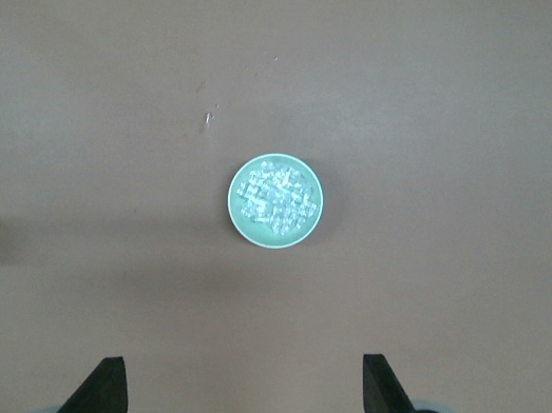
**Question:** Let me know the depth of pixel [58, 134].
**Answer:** Pixel [58, 134] is at a depth of 24.5 inches.

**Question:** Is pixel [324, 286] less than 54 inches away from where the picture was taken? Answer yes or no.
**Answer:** yes

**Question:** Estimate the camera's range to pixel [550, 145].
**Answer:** The depth of pixel [550, 145] is 24.3 inches.

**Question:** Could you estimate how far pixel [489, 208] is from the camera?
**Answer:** The distance from the camera to pixel [489, 208] is 24.8 inches.

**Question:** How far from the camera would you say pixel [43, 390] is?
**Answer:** Pixel [43, 390] appears at a camera distance of 26.4 inches.

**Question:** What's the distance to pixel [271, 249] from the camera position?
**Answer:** Measured from the camera, pixel [271, 249] is 25.2 inches away.

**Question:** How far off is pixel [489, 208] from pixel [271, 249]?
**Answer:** The estimated distance from pixel [489, 208] to pixel [271, 249] is 13.5 inches.

